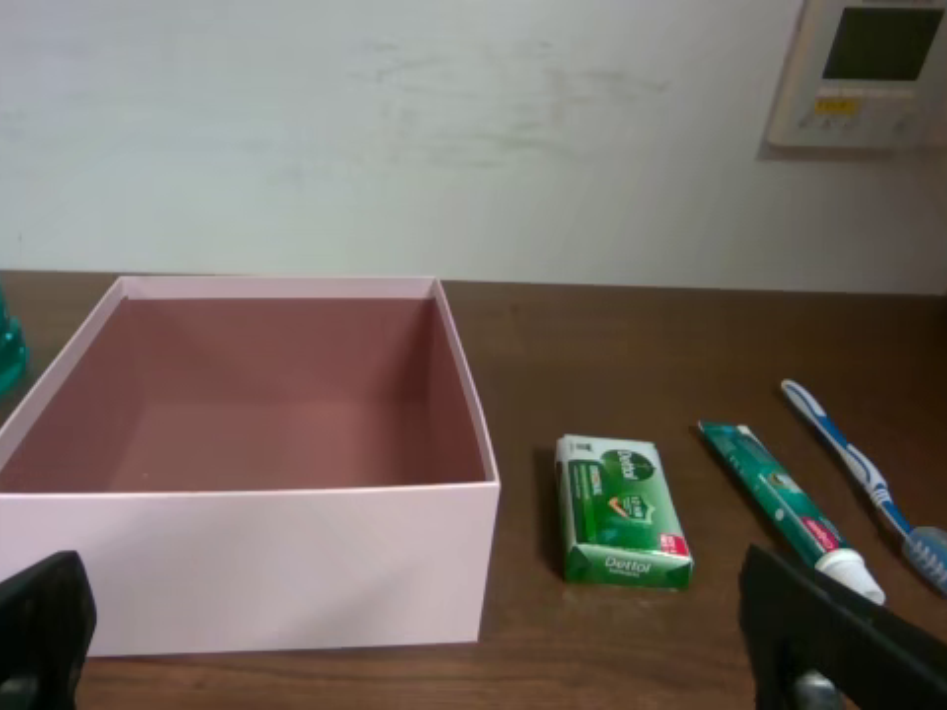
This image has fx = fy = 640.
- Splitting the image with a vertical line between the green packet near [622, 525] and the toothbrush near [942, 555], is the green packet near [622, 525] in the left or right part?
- Left
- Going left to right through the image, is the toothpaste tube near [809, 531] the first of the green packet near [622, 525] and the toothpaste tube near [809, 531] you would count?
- No
